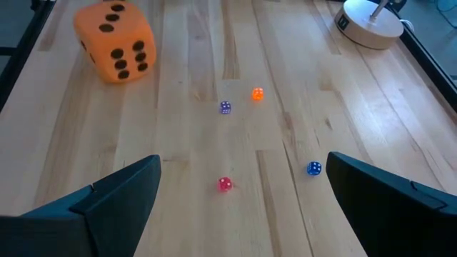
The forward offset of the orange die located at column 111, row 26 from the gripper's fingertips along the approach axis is 0.213 m.
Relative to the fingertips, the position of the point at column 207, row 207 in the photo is lower.
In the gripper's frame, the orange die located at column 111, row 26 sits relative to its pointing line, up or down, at 0.072 m up.
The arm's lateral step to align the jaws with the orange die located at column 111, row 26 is 0.154 m to the left.
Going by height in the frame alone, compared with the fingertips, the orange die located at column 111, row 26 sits higher.
